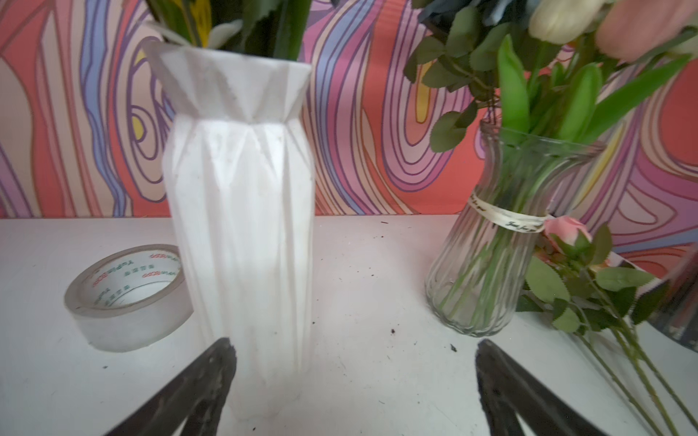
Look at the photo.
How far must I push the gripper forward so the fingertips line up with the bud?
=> 24.9 cm
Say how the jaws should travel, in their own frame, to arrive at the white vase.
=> left 5.1 cm, up 3.2 cm, forward 3.8 cm
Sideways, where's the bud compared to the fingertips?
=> right 31.9 cm
